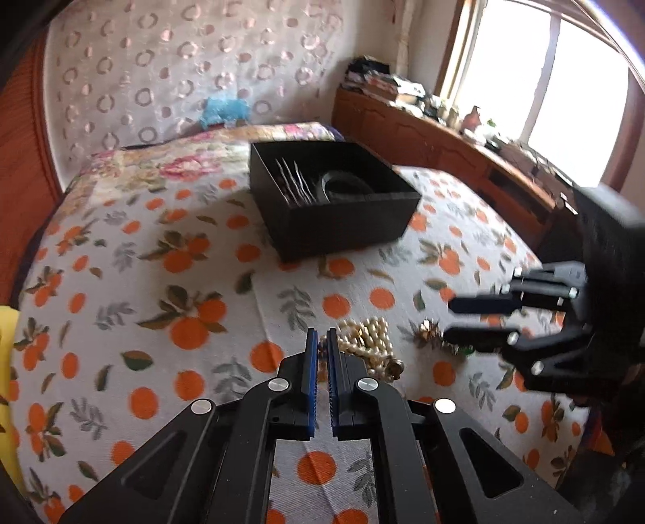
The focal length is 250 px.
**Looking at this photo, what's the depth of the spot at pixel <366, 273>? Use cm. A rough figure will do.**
21 cm

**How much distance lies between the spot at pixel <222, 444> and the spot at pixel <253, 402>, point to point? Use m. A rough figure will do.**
0.02 m

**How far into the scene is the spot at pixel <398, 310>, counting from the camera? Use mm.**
186 mm

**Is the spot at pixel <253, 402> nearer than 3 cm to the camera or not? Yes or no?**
no

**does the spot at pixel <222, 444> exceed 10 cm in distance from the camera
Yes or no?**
no

